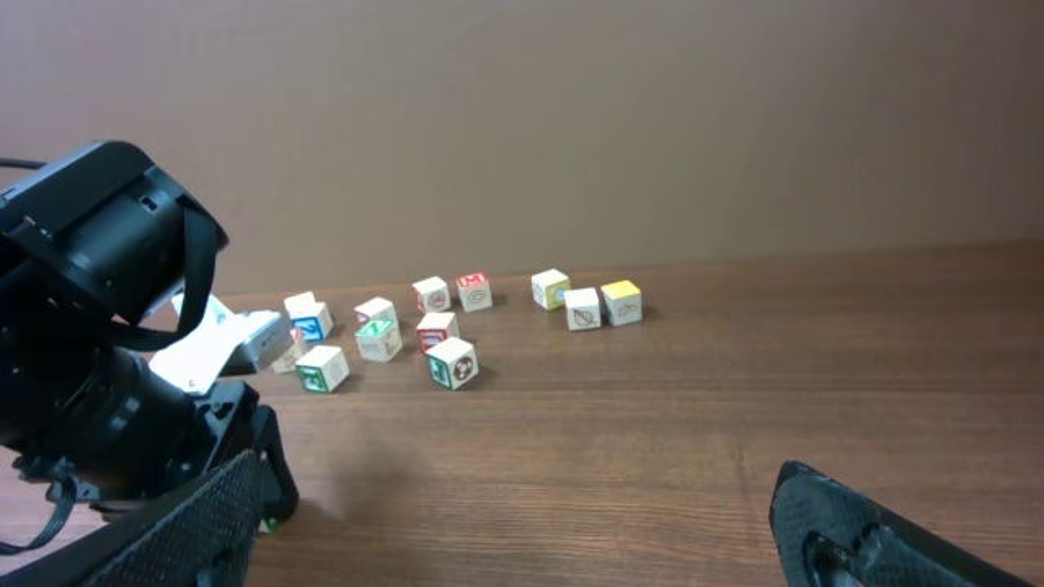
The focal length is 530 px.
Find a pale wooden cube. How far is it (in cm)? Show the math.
Location: (451, 356)
Edges: (432, 375), (473, 351)
Size in pixels = √((473 - 432)² + (375 - 351)²) = 48 px
Actual size ≈ 4.1 cm
Distance from the camera = focal length · actual size / size in pixels = 530 · 4.1 / 48 = 45.3 cm
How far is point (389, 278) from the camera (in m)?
0.679
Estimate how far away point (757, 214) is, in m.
0.582
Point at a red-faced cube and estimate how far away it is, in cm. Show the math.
Location: (436, 326)
Edges: (418, 334), (456, 325)
Size in pixels = √((456 - 418)² + (334 - 325)²) = 39 px
Actual size ≈ 3.6 cm
Distance from the camera = focal length · actual size / size in pixels = 530 · 3.6 / 39 = 48.9 cm
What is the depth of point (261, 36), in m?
0.559
